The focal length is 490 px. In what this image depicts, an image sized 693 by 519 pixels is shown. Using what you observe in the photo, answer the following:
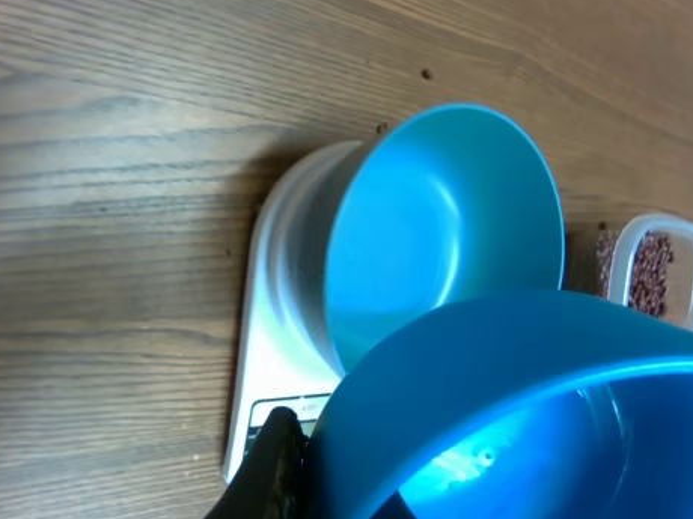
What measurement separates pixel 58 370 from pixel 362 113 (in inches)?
9.34

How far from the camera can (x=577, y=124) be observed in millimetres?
465

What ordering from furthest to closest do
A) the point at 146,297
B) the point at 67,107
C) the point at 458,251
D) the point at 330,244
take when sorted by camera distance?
1. the point at 458,251
2. the point at 146,297
3. the point at 67,107
4. the point at 330,244

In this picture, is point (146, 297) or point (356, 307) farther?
point (356, 307)

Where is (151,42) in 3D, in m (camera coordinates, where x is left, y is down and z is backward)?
(0.102, -0.113, -0.250)

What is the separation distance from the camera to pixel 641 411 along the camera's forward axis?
9.6 centimetres

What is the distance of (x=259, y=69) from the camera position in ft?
0.94

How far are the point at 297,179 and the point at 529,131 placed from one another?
0.803 ft

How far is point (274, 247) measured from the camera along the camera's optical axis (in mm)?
269

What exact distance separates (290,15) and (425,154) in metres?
0.12

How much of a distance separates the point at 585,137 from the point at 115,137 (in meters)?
0.42

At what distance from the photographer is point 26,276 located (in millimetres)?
229

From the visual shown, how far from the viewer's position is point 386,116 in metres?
0.34

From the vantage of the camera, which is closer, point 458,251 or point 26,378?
point 26,378

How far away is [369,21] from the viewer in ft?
1.06

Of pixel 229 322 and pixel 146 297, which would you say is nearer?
pixel 146 297

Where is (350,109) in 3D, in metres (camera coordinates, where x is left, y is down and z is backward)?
(-0.002, -0.099, -0.323)

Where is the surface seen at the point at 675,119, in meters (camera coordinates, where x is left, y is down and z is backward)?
(-0.372, -0.159, -0.568)

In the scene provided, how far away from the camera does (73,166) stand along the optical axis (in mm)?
235

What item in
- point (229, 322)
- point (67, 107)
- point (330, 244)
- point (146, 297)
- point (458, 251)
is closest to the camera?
point (330, 244)

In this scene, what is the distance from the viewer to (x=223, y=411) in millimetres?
294

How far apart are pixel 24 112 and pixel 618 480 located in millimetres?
266

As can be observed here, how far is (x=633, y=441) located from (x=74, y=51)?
26.9 cm
